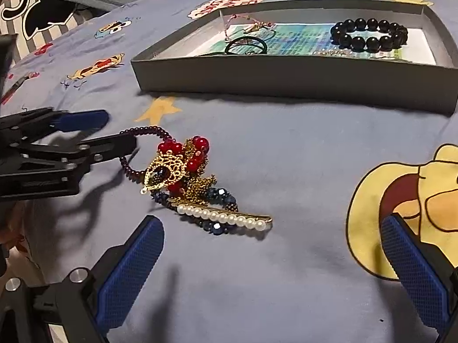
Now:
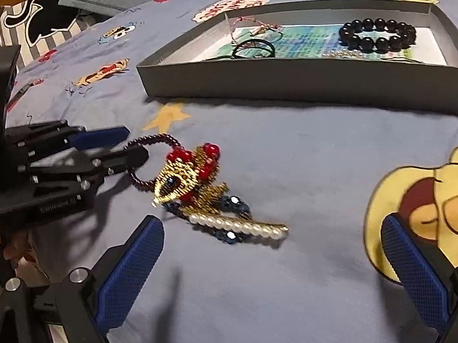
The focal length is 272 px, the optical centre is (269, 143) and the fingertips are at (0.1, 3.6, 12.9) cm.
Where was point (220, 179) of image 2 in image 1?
[209, 172]
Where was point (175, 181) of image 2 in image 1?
[164, 172]
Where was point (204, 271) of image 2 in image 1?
[192, 264]
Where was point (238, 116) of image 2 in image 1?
[229, 111]
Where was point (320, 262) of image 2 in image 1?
[303, 255]
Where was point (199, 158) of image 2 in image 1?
[188, 150]
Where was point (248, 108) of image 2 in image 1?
[239, 103]
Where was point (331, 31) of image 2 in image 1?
[323, 30]
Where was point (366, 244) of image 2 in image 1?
[348, 238]
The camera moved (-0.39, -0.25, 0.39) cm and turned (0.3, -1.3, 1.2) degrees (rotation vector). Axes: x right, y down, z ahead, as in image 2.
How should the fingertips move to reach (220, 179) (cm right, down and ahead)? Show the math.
Same point in image 1: (209, 172)
Lens distortion: small
Corrected for the turn = (209, 172) rotated by (-0.3, 1.3, -1.2) degrees = (216, 174)
Shift in y = 174 - 179 = -5 px, too small to triangulate
Estimated depth ≈ 16.9 cm
Right of the camera = (x - centre x) × depth / focal length = (220 - 269) × 16.9 / 272 = -3.0 cm
Down from the camera = (y - centre y) × depth / focal length = (179 - 143) × 16.9 / 272 = 2.2 cm
From the fingertips = (right, down, depth) - fingertips = (-3.0, 2.2, 16.9) - (0.1, 3.6, 12.9) = (-3.1, -1.4, 4.0) cm
Would closing now pinch that exact spot? no
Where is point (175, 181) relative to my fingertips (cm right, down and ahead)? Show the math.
Same point in image 1: (164, 172)
Lens distortion: small
Corrected for the turn = (164, 172) rotated by (-0.3, 1.3, -1.2) degrees = (172, 175)
Shift in y = 175 - 181 = -6 px, too small to triangulate
Estimated depth ≈ 16.7 cm
Right of the camera ≈ -6.1 cm
Down from the camera ≈ 2.4 cm
From the fingertips = (right, down, depth) - fingertips = (-6.1, 2.4, 16.7) - (0.1, 3.6, 12.9) = (-6.2, -1.2, 3.8) cm
Would closing now pinch that exact spot? no
